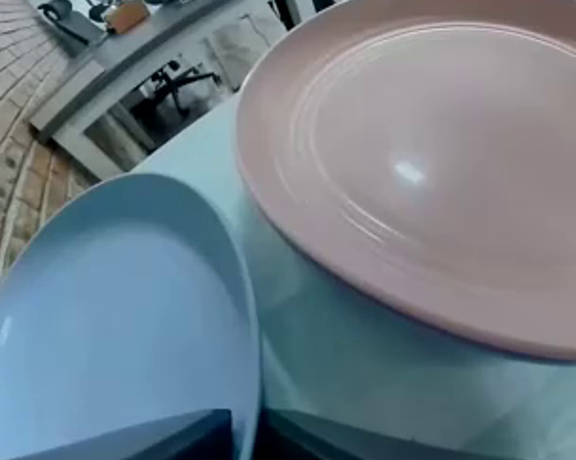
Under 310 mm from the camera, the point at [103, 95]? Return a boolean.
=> false
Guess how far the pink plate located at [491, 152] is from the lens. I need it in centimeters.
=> roughly 13.7 cm
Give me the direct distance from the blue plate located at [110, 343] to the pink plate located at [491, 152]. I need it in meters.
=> roughly 0.232 m
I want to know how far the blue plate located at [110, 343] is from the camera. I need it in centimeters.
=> roughly 13.8 cm
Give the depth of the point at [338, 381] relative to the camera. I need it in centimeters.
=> roughly 10.1 cm
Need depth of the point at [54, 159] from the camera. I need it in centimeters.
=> roughly 57.3 cm
